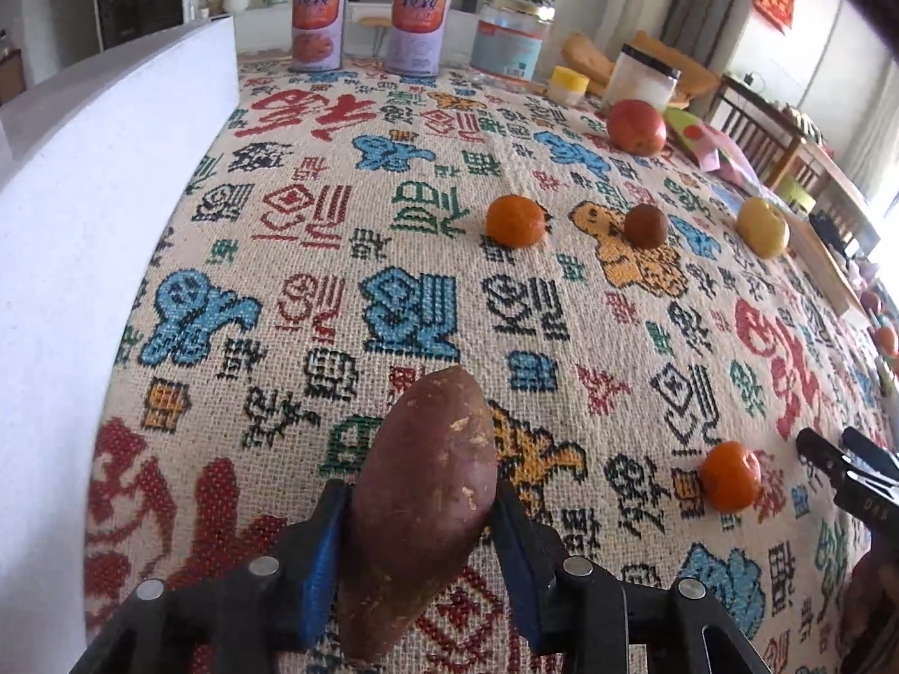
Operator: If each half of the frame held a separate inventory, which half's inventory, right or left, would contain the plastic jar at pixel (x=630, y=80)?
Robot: right
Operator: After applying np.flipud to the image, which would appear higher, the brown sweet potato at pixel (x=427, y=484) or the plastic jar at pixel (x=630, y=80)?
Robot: the brown sweet potato
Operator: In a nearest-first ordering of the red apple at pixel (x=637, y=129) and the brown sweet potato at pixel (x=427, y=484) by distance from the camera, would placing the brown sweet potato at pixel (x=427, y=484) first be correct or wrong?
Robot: correct
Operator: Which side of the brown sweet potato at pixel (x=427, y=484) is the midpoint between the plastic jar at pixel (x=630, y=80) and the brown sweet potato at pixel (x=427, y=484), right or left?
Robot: right
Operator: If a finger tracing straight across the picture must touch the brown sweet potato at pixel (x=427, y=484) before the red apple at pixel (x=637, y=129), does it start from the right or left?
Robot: left
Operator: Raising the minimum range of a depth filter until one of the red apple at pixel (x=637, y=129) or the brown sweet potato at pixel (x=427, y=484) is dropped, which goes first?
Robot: the brown sweet potato
